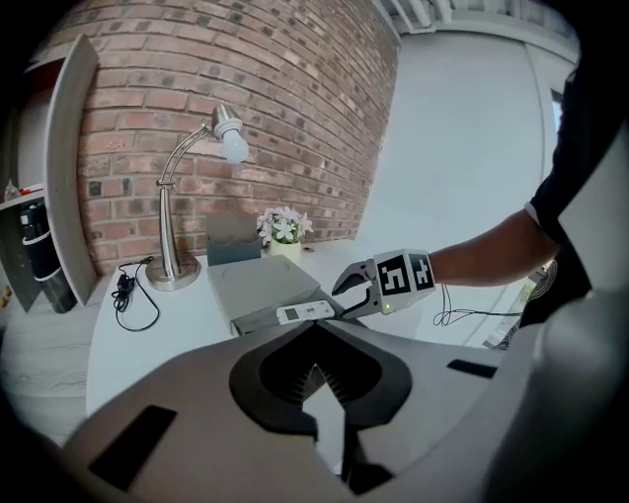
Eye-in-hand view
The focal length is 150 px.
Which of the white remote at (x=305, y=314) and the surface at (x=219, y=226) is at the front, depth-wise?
The white remote at (x=305, y=314) is the nearer one.
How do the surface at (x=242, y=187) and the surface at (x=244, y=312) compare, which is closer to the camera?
The surface at (x=244, y=312) is nearer.
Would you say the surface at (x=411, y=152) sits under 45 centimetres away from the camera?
nope
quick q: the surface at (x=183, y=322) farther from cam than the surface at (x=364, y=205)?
nope
